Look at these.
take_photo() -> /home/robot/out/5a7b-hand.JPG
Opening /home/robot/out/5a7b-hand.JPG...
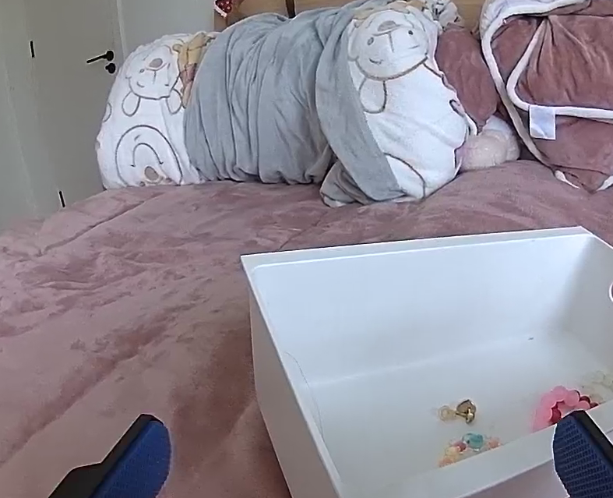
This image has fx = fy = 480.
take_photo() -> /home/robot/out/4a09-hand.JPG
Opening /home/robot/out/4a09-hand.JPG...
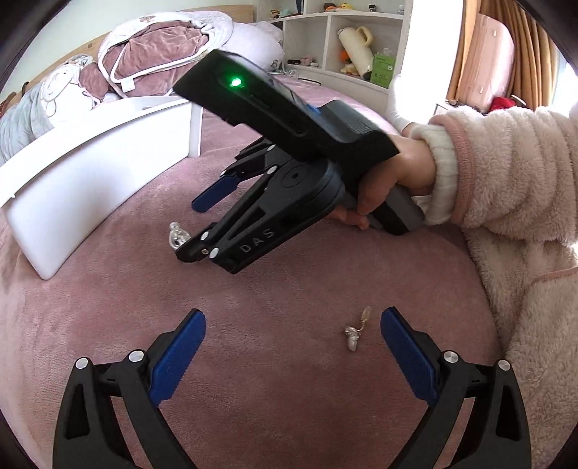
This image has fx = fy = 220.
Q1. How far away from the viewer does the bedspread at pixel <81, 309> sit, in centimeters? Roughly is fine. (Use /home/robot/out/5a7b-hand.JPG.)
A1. Estimated at 60 cm.

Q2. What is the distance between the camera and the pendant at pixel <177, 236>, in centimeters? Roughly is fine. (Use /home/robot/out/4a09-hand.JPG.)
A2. It's 17 cm away.

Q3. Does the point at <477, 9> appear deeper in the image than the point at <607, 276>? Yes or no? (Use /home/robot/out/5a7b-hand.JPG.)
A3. Yes.

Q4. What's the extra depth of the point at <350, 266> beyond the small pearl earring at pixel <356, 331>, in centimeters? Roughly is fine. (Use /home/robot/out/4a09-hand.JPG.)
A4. My estimate is 4 cm.

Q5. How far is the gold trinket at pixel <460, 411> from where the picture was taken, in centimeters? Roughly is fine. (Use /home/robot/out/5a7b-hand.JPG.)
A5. Depth: 31 cm.

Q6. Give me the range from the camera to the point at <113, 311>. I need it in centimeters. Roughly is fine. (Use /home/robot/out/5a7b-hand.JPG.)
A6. The point at <113, 311> sits about 57 cm away.

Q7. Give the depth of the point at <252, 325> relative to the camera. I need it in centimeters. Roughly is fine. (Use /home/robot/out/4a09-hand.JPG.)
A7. Close to 14 cm.

